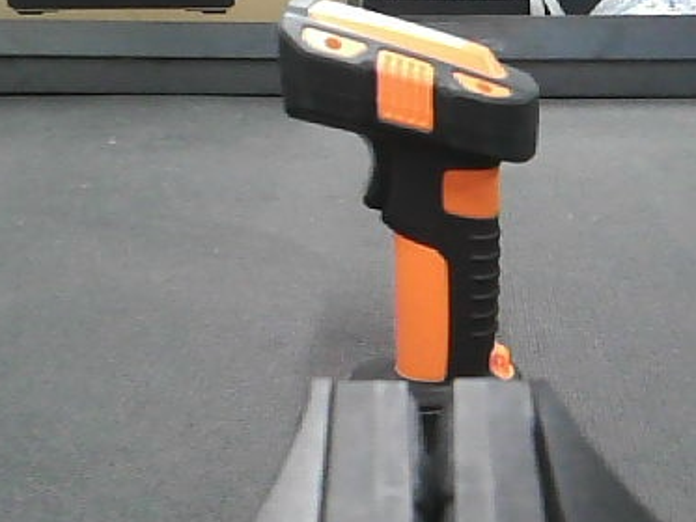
<question>Estimate how far from the lens pixel <624, 334> is.
Options: 1918mm | 1211mm | 765mm | 483mm</question>
<answer>483mm</answer>
<question>Estimate how far from the lens pixel <695, 411> is.
Options: 101mm | 414mm | 205mm | 50mm</question>
<answer>414mm</answer>
<question>Estimate how far from the lens pixel <81, 329> is.
Options: 515mm | 901mm</question>
<answer>515mm</answer>
<question>Estimate how far from the lens the scanner gun at <424, 179> is.
Options: 353mm | 601mm</question>
<answer>353mm</answer>
<question>Estimate how far from the lens pixel <2, 336> is.
Options: 813mm | 512mm</question>
<answer>512mm</answer>
